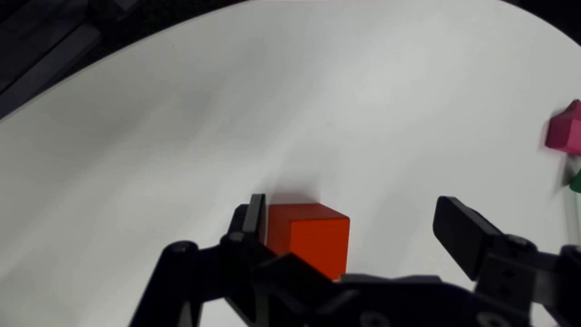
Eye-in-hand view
<question>What's the range from the camera to the table located at [385, 109] (m)? A rough figure will do.</question>
<answer>around 0.31 metres</answer>
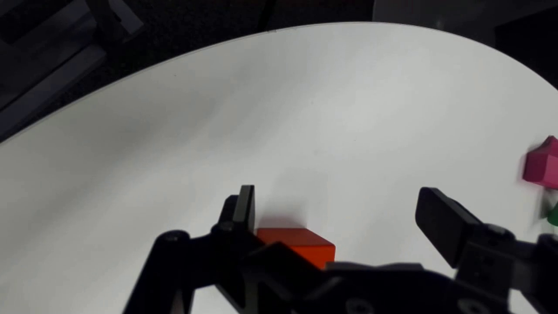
<question>What's the range from the camera to the red-orange block located at [311, 246] (m)? A rough figure will do.</question>
<answer>around 0.25 metres</answer>
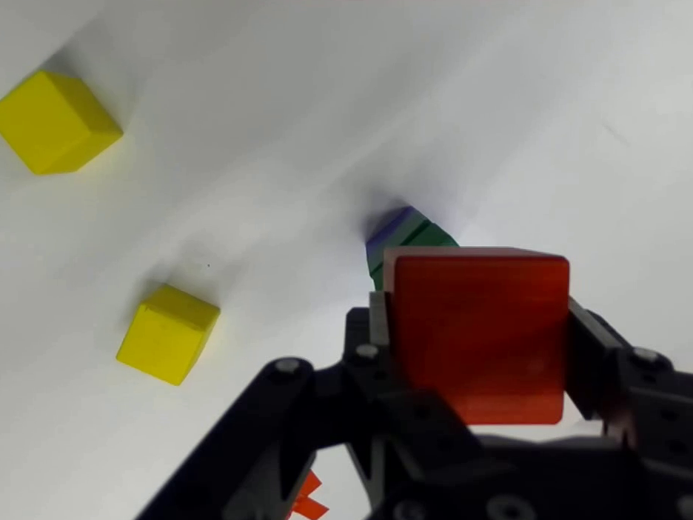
<question>What's the range from the camera to point [97, 71] (m)? A rough figure will do.</question>
<answer>around 0.39 metres</answer>
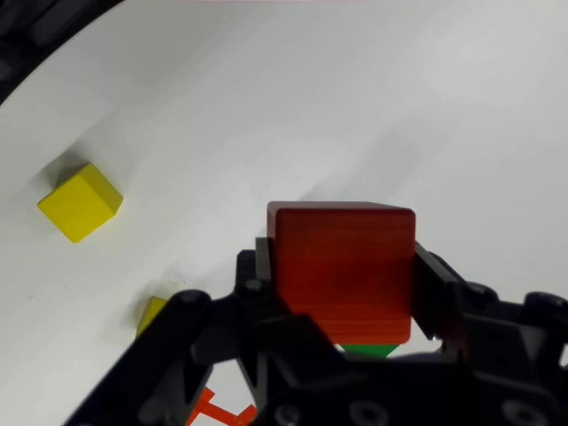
<question>What's the range from the camera to the orange block located at [344, 277] (m)? A rough figure will do.</question>
<answer>around 0.16 metres</answer>
